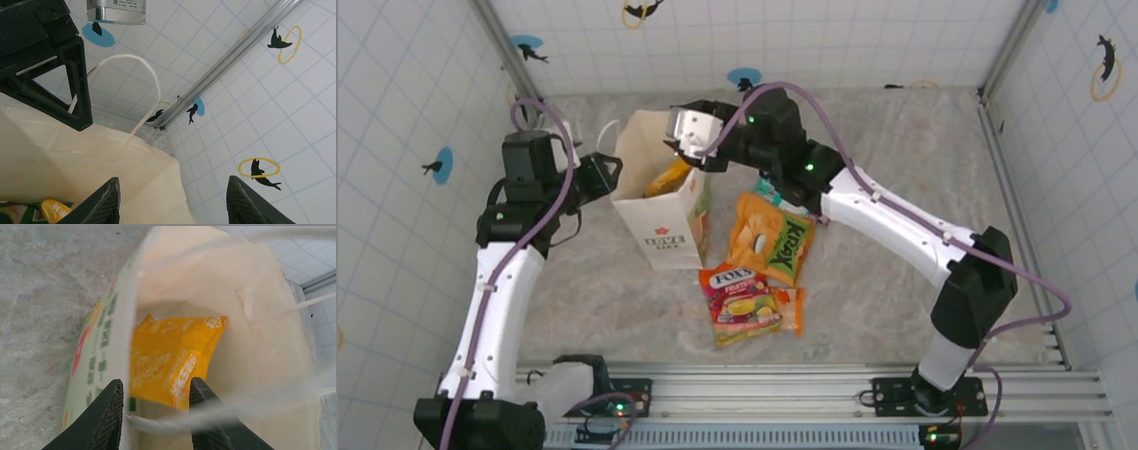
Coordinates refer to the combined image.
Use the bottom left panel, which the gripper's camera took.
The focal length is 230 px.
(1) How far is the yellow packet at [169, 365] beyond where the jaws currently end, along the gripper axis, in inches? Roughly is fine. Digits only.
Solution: 3
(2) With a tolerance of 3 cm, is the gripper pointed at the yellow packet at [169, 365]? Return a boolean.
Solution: False
